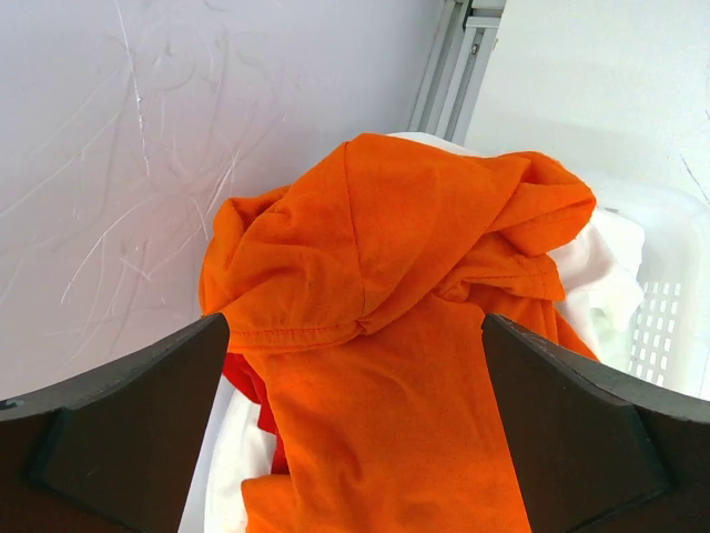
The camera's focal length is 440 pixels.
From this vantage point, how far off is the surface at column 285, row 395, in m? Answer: 0.190 m
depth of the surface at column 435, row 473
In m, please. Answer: 0.180 m
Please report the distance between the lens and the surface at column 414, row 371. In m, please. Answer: 0.185 m
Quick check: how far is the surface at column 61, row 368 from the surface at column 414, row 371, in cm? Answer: 16.3 cm
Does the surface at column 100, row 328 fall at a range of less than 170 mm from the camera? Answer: No
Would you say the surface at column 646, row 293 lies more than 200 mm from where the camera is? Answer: Yes
